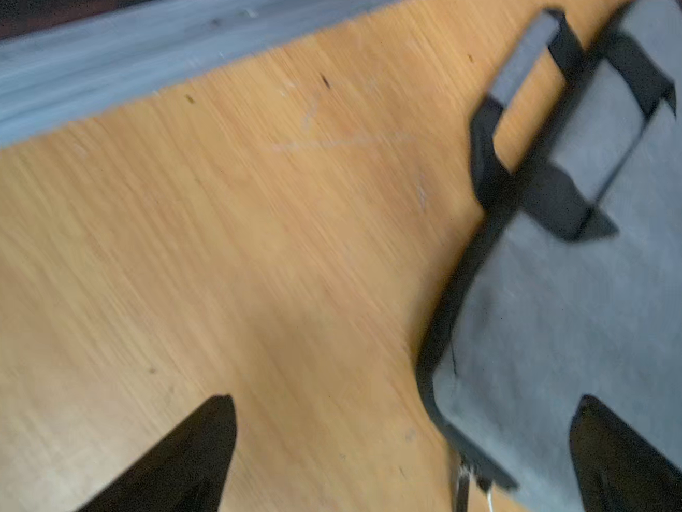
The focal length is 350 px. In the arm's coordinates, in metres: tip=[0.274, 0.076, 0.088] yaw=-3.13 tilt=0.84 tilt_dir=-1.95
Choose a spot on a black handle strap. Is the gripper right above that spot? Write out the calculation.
Black handle strap: at (550, 32)
Spot straight below the gripper: (321, 373)
Gap right in the picture: about 0.167 m
Gap up in the picture: about 0.227 m
Picture right, in the arm's axes = (cos(yaw), sin(yaw)) = (cos(-3.13), sin(-3.13)) = (-1.000, -0.012)
Picture up, in the arm's axes = (-sin(yaw), cos(yaw)) = (0.012, -1.000)
Move = gap right * picture right + gap up * picture up = 0.167 * (-1.000, -0.012) + 0.227 * (0.012, -1.000) = (-0.164, -0.229) m
Target = tip + move = (0.274, 0.076) + (-0.164, -0.229) = (0.110, -0.153) m
Distance to move = sqrt((-0.164)^2 + (-0.229)^2) = 0.282 m
Lined up (within 0.02 m)? 0.282 >= 0.02, so no
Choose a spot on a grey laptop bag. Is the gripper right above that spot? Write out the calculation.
Grey laptop bag: at (647, 282)
Spot straight below the gripper: (321, 373)
Gap right in the picture: about 0.179 m
Gap up in the picture: about 0.042 m
Picture right, in the arm's axes = (cos(yaw), sin(yaw)) = (cos(-3.13), sin(-3.13)) = (-1.000, -0.012)
Picture up, in the arm's axes = (-sin(yaw), cos(yaw)) = (0.012, -1.000)
Move = gap right * picture right + gap up * picture up = 0.179 * (-1.000, -0.012) + 0.042 * (0.012, -1.000) = (-0.178, -0.044) m
Target = tip + move = (0.274, 0.076) + (-0.178, -0.044) = (0.096, 0.032) m
Distance to move = sqrt((-0.178)^2 + (-0.044)^2) = 0.183 m
Lined up (within 0.02 m)? 0.183 >= 0.02, so no
